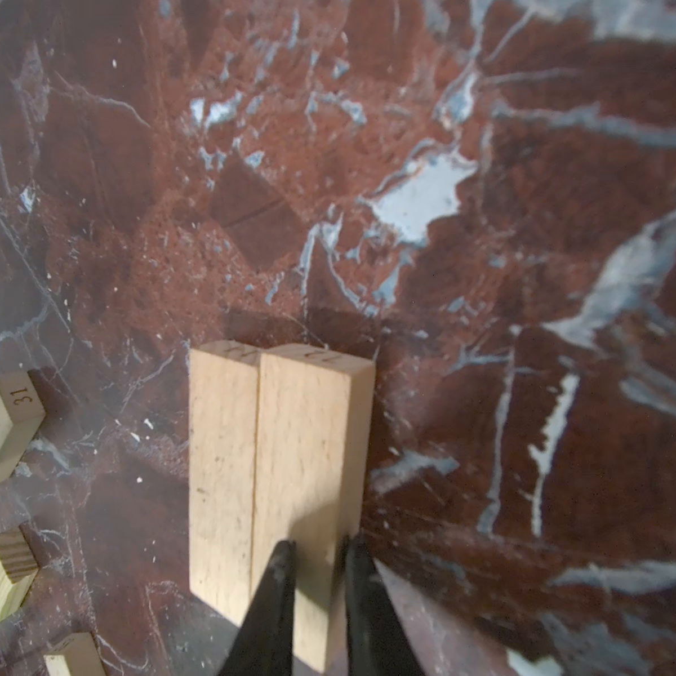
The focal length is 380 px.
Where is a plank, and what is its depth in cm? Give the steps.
Pixel: (68, 653)
Edges: (44, 654), (98, 654)
Size in the image = 98 - 44 = 54 px
Physical size ≈ 2.6 cm
Distance = focal length × physical size / size in the image = 380 × 2.6 / 54 = 18.3 cm
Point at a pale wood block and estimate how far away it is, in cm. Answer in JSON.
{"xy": [222, 416], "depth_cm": 10.1}
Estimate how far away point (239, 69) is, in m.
0.10
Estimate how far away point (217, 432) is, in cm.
10.3
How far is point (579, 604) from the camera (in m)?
0.08
